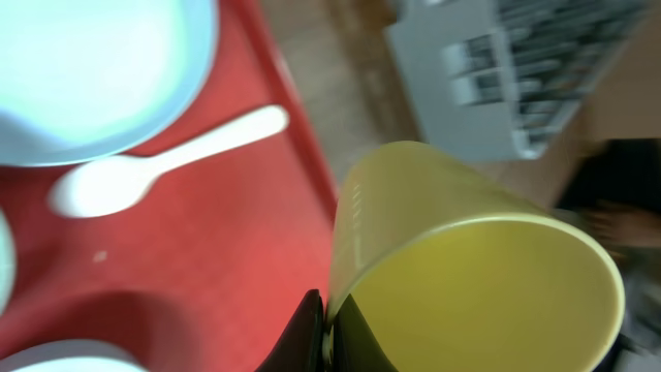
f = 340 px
range to the spot at pixel 576,85	38.3 centimetres
range to the spot at pixel 308,344	6.4 centimetres
range to the spot at pixel 561,66	38.1 centimetres
range to the spot at pixel 269,340	28.1 centimetres
